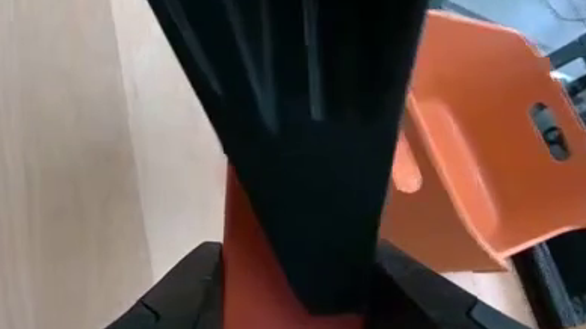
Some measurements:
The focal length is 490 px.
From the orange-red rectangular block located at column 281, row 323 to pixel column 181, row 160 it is 5.9 in.
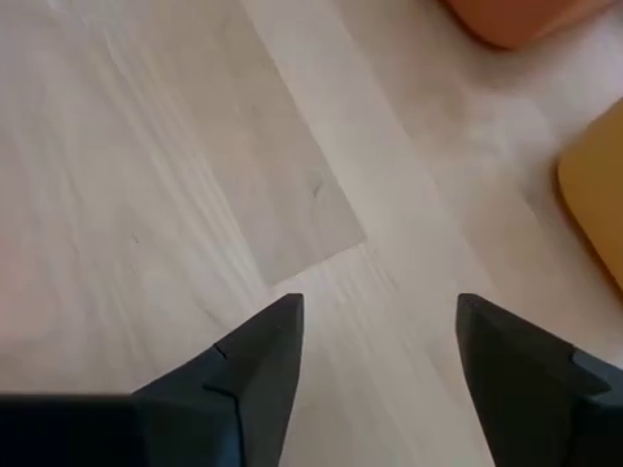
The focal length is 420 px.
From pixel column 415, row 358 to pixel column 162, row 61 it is 6.3 in.
